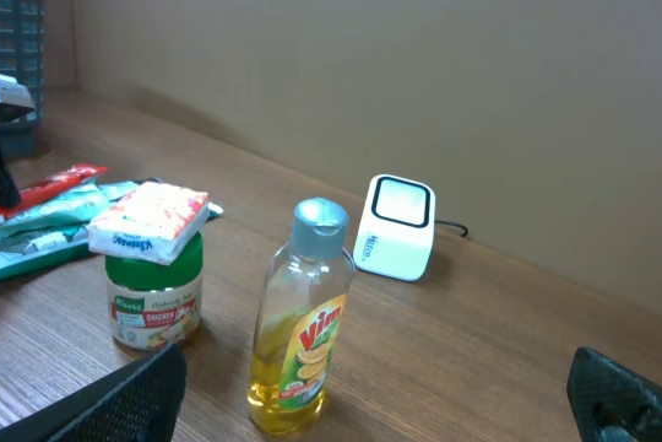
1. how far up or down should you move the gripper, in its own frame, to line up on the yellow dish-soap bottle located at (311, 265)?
Down by 0.046 m.
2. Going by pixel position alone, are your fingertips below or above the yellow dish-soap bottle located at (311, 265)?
Below.
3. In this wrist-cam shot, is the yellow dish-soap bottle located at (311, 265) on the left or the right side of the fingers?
Left.
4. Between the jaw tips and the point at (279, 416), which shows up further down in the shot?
The point at (279, 416).
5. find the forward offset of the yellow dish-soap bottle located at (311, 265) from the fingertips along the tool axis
0.123 m.
